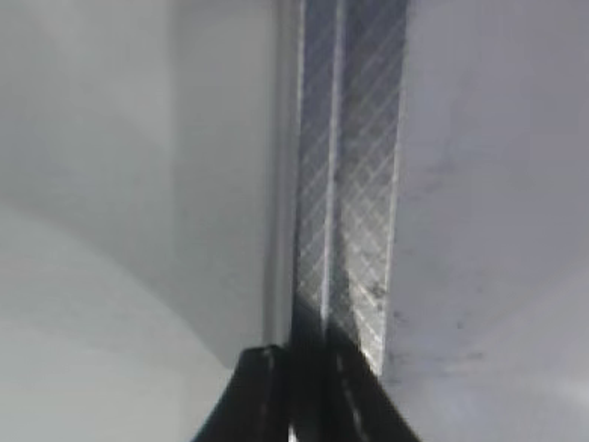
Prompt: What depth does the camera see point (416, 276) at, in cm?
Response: 12.4 cm.

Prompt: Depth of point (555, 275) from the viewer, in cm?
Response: 12.9 cm.

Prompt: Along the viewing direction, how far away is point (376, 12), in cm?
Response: 10.8 cm.

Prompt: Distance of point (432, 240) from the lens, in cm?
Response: 12.3 cm.

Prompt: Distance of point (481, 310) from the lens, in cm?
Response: 12.9 cm.

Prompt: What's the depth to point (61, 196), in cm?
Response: 11.3 cm.

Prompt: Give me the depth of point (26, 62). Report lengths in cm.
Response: 10.5 cm.

